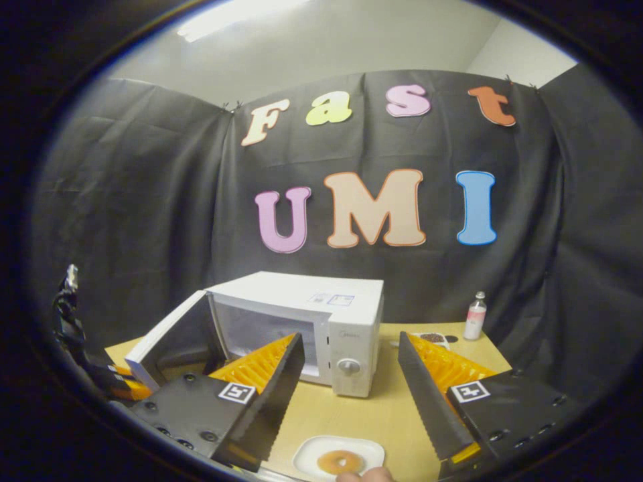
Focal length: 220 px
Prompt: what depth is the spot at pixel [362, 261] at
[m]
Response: 0.799 m

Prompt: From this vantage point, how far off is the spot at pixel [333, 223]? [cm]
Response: 83.2 cm

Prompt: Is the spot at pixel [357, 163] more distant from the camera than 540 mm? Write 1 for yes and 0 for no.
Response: 1

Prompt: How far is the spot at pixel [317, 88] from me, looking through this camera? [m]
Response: 0.824 m

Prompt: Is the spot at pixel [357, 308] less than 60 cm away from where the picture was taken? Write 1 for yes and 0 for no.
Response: 1

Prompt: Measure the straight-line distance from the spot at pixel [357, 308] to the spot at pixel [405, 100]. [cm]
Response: 93.5 cm

